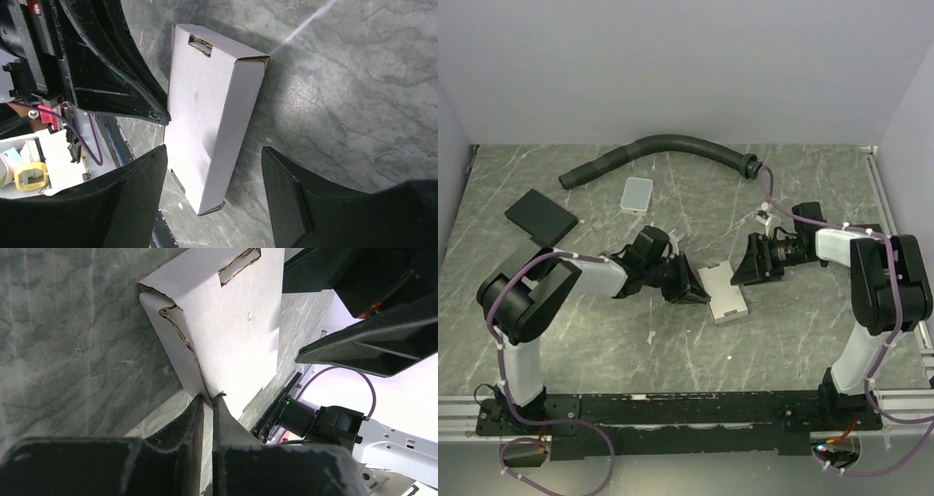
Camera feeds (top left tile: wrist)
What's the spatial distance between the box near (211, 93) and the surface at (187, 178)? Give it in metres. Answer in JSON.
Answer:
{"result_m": 0.082}
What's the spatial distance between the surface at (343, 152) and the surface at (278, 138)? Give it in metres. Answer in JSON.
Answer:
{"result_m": 0.041}
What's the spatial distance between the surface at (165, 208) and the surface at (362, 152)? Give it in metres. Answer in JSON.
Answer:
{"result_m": 0.289}
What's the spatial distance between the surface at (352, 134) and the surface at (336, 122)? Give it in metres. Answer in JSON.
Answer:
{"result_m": 0.010}
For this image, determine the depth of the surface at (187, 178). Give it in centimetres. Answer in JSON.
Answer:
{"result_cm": 18.7}
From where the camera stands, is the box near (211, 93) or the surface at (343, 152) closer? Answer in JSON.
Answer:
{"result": "surface at (343, 152)"}
